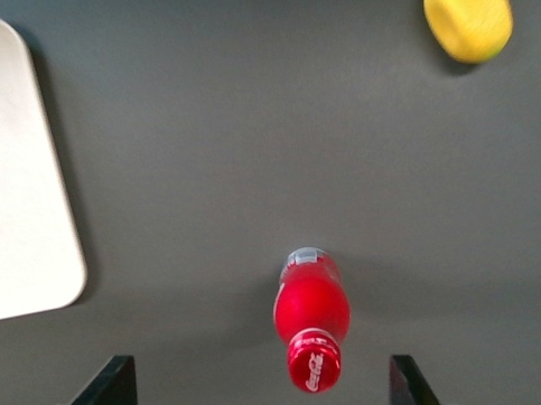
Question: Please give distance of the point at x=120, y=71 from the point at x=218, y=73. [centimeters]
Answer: 8.8 centimeters

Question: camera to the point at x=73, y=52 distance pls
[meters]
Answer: 0.392 meters

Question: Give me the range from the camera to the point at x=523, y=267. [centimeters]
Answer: 38.7 centimeters

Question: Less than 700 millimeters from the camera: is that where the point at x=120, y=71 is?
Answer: yes

